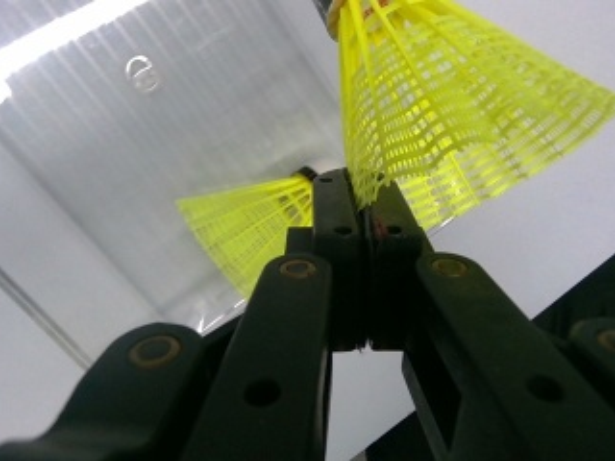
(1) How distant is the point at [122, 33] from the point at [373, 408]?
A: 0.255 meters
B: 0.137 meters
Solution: A
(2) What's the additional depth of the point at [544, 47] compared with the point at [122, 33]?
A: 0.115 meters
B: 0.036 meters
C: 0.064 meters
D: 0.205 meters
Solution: B
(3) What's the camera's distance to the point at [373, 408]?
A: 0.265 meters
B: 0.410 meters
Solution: A
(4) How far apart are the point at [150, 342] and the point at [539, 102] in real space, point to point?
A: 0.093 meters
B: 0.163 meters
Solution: A
